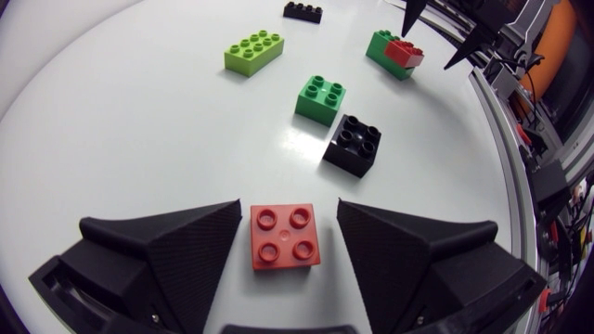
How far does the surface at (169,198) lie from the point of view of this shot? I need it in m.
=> It's about 0.112 m away.
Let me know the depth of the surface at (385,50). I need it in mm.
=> It's 211 mm away.
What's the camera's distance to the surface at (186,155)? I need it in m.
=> Roughly 0.130 m.
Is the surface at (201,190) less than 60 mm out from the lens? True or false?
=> False
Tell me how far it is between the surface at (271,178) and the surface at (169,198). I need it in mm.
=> 66 mm or so.
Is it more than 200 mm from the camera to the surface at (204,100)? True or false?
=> False
